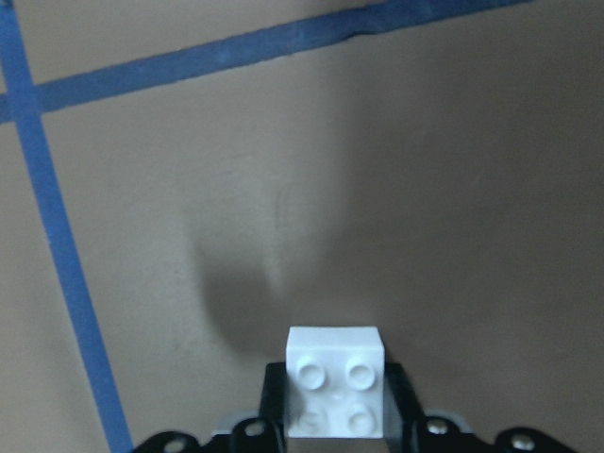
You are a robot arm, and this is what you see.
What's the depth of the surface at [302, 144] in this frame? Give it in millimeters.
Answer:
It's about 155 millimeters away.
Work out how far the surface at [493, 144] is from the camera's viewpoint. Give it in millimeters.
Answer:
Somewhere near 151 millimeters.
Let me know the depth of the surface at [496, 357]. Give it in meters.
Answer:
0.161 meters.
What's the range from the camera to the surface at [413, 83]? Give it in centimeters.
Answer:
The camera is 15.0 centimeters from the surface at [413, 83].
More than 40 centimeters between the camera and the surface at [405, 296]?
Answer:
No.
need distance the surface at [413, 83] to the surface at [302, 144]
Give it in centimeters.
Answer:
~4.3 centimeters
